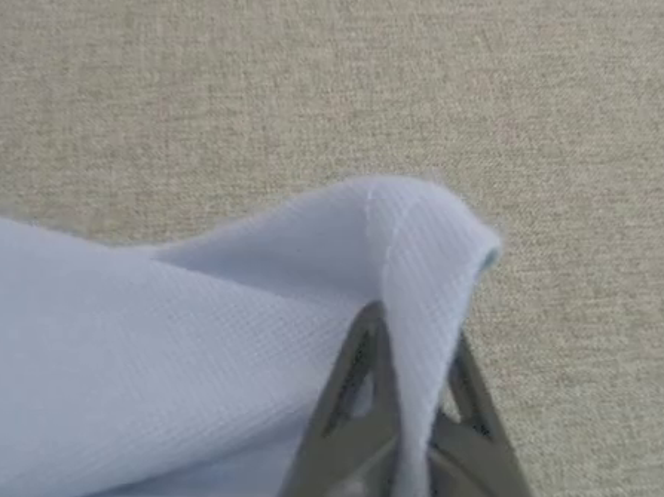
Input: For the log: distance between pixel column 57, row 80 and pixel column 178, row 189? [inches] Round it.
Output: Around 2 in.
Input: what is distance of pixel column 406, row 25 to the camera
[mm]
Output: Around 208 mm.
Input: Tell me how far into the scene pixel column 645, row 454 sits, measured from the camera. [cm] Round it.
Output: Around 15 cm.
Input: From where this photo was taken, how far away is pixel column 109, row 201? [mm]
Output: Around 177 mm.
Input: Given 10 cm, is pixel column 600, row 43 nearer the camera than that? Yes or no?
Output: No.
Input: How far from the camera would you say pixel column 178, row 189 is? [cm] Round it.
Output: Around 18 cm.
